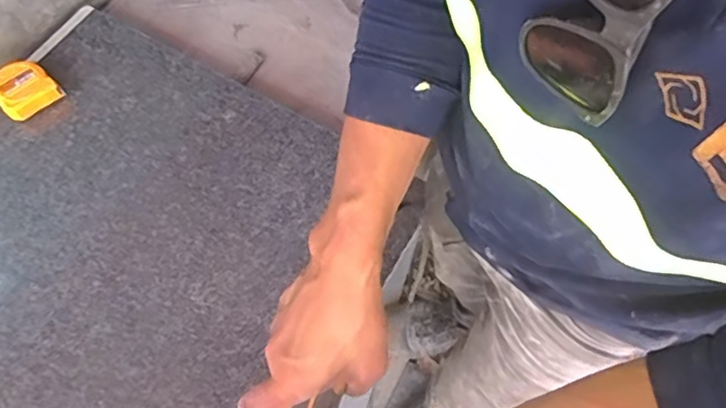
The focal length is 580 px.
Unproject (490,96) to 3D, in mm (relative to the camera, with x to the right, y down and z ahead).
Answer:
(71, -60, 319)

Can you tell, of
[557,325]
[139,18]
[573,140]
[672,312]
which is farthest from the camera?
[139,18]

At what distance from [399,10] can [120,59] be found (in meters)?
0.452

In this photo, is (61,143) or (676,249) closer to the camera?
(676,249)

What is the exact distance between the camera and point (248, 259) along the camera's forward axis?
1.945 feet

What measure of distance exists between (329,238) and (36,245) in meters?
0.363

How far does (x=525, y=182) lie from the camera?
33.9 centimetres

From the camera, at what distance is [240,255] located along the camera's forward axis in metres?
0.595

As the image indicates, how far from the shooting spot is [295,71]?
0.731m

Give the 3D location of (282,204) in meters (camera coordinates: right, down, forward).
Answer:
(-0.085, 0.000, 0.618)

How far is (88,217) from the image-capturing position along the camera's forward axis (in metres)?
0.612

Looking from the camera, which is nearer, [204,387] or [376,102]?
[376,102]

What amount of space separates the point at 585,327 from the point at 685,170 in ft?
1.029

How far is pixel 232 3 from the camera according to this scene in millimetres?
772

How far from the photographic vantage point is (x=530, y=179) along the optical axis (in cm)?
33.3

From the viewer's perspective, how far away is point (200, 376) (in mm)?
546

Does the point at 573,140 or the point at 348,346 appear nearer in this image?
the point at 573,140

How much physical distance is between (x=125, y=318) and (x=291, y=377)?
22.9 centimetres

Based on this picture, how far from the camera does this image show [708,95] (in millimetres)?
201

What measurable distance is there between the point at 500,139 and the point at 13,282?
1.658 feet

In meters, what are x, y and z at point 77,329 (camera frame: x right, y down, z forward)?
(-0.270, 0.118, 0.564)

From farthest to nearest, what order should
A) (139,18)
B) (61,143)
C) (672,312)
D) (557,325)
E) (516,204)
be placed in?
1. (139,18)
2. (61,143)
3. (557,325)
4. (672,312)
5. (516,204)

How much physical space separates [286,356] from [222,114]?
0.335 meters
